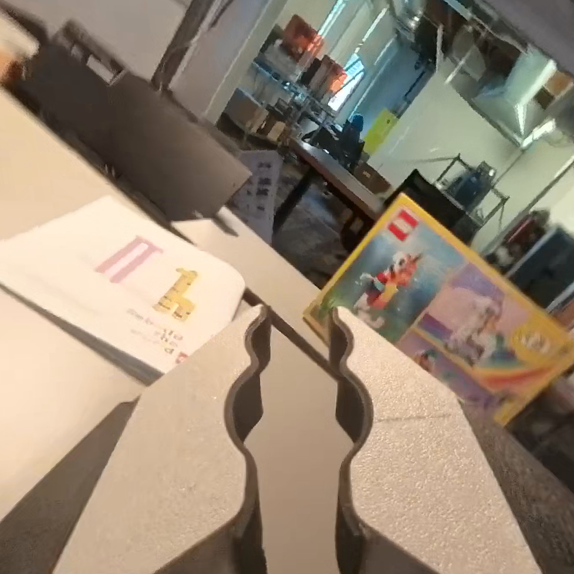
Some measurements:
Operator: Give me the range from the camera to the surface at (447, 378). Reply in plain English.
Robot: Somewhere near 14.7 in.
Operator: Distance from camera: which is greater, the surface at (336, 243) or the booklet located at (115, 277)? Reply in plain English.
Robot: The surface at (336, 243) sits farther back.
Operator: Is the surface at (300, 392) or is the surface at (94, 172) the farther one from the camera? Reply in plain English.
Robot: That would be the surface at (94, 172).
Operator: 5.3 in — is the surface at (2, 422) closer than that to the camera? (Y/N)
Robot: N.
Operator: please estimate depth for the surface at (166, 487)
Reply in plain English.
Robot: Somewhere near 2.9 in.
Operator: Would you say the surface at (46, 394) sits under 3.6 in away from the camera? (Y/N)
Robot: N.
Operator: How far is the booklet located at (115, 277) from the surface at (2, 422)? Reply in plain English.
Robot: I'd say 5.3 in.
